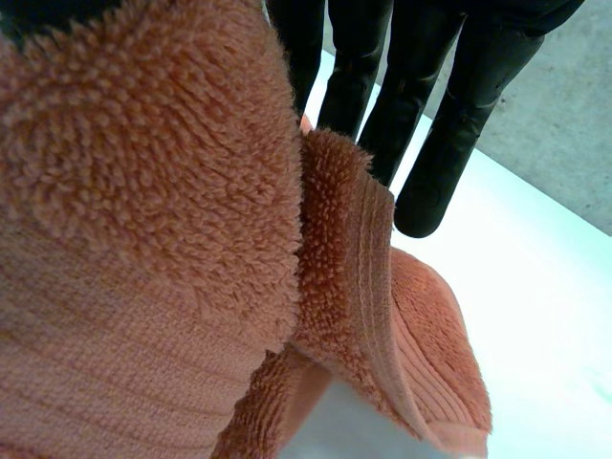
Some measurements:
Estimate the camera's range to the spot at pixel (486, 316). No need to be exact. Tell me briefly.
25 centimetres.
Say which is nearer to the lens: the spot at pixel (511, 269) or the spot at pixel (598, 254). Tell me briefly.
The spot at pixel (511, 269) is closest.
Which one is farther, camera-wise: the spot at pixel (494, 215) or the spot at pixel (557, 88)? Tell me briefly.
That's the spot at pixel (557, 88).
how far the spot at pixel (557, 88) from the spot at pixel (545, 114)
No need to be exact. Tell me briefly.
Somewhere around 4 centimetres.
Can you tell how far the spot at pixel (577, 170) is from the camera? No need to be exact. Tell me briefly.
It's about 53 centimetres away.
Find the depth of the spot at pixel (545, 114). No need to be exact. Tell me briefly.
Depth: 53 centimetres.
Work out how far the spot at pixel (577, 170) is from the spot at pixel (494, 215). No need to be exact. Tell me briefly.
Somewhere around 24 centimetres.
